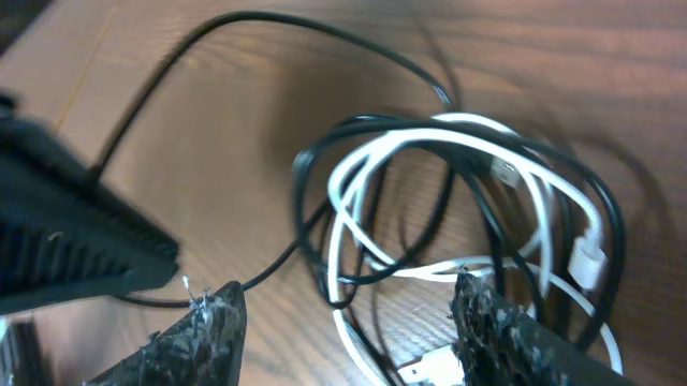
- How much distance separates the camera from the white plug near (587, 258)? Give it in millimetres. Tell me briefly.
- About 129mm from the camera.
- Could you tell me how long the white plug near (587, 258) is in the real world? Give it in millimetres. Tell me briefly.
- 18mm end to end.
